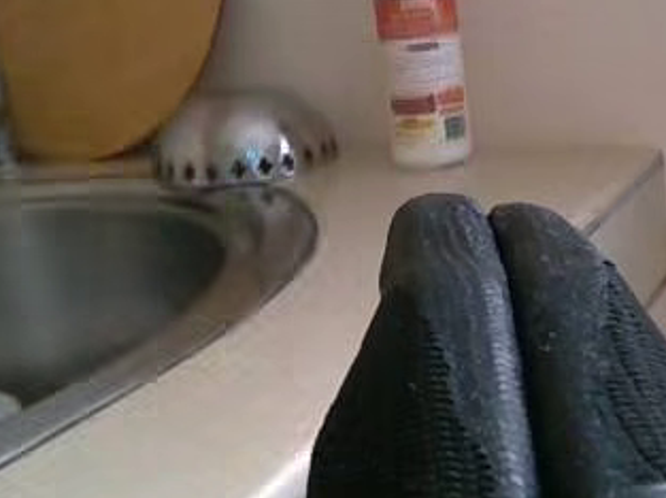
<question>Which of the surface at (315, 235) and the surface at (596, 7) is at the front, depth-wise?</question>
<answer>the surface at (315, 235)</answer>
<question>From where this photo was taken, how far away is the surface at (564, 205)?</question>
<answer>15.8 inches</answer>
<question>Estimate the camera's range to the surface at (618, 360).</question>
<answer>2.6 inches</answer>
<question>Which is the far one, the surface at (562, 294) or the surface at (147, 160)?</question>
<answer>the surface at (147, 160)</answer>
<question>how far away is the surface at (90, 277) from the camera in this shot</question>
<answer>22.7 inches</answer>
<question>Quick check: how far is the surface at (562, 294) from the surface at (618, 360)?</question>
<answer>0.3 inches</answer>
